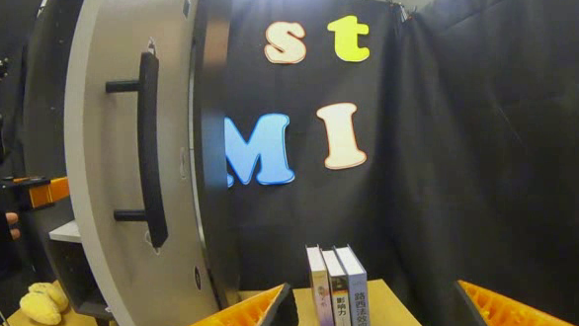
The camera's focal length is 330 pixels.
[request] The books seen at (340,297) — depth?
A. 1213 mm B. 251 mm C. 552 mm
[reply] C
[request] From where this photo was taken, how far away is the spot at pixel (122,176)?
A. 211 mm B. 302 mm C. 434 mm
[reply] A
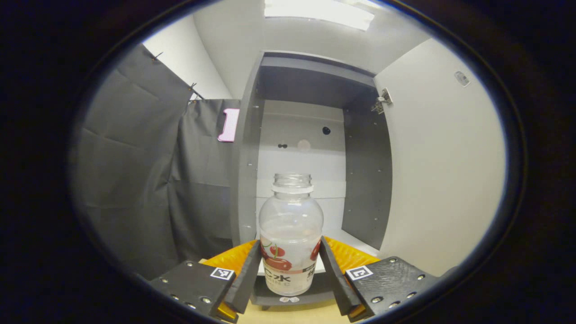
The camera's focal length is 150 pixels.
[request] The spot at pixel (266,75) — depth?
A. 341 mm B. 174 mm C. 669 mm D. 1313 mm
[reply] A
[request] From where this photo was taken, how far away is the open grey cabinet seen at (310,149)?
A. 267 mm B. 1110 mm C. 544 mm
[reply] C
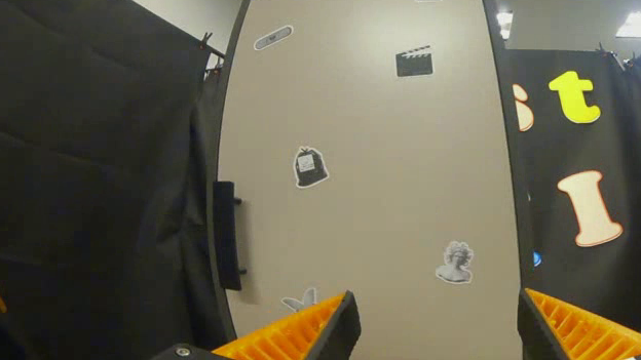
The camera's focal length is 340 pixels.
[request] The closed cabinet door seen at (373,202) — depth?
A. 370 mm B. 91 mm C. 145 mm D. 232 mm
[reply] A
[request] From where this photo was taken, how far away is the spot at pixel (512,181)?
A. 1030 mm B. 314 mm C. 569 mm
[reply] B
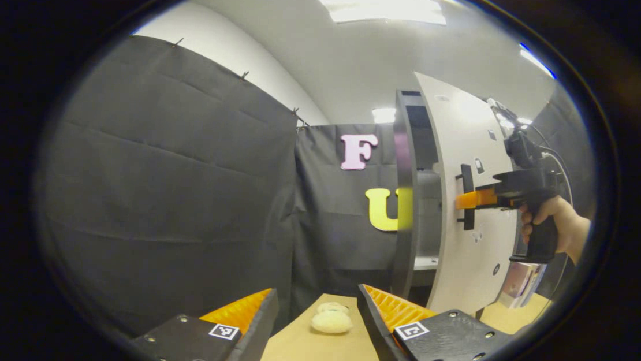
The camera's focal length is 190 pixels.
[request] The spot at pixel (443,126) — depth?
A. 571 mm B. 364 mm
[reply] B
[request] From where this photo was taken, how far away is the shelf seen at (425,261)?
A. 218 mm B. 442 mm
[reply] B
